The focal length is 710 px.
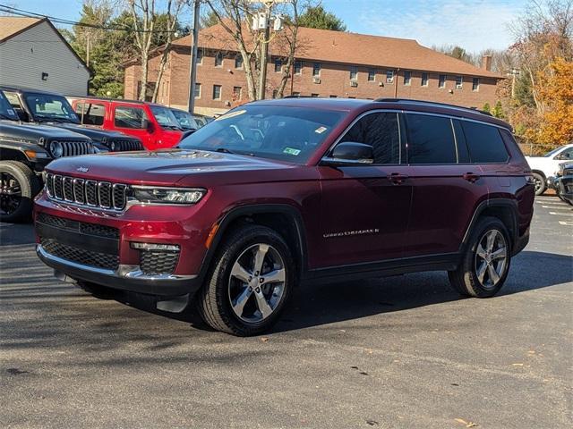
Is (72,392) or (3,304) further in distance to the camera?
(3,304)

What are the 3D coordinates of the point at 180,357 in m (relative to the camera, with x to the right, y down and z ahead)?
(-0.70, 0.95, 4.70)

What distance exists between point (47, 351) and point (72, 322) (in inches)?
28.6

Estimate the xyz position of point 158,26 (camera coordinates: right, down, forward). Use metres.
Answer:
(-11.21, -16.45, 61.75)

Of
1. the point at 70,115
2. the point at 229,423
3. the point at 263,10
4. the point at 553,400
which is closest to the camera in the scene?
the point at 229,423

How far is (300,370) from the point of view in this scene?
4680 mm

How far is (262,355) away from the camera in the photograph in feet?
16.2

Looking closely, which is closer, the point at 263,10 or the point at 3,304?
the point at 3,304

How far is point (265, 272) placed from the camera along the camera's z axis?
540 centimetres

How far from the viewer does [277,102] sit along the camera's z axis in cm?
674

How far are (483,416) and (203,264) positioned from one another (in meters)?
2.08

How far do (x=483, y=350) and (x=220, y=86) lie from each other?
198ft

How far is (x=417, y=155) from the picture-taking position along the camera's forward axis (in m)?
6.62

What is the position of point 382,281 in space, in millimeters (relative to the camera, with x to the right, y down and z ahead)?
(1085, 762, 7977)

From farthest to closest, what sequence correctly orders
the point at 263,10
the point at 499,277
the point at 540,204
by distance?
1. the point at 263,10
2. the point at 540,204
3. the point at 499,277

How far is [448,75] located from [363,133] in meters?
68.7

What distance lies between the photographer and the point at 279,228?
5.59m

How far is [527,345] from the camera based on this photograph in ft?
19.2

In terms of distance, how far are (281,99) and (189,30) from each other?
49.5 meters

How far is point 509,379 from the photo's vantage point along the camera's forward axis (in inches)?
195

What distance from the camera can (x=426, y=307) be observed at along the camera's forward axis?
6934 millimetres

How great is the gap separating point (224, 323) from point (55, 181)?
1.75 meters

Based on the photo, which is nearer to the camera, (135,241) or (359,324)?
(135,241)
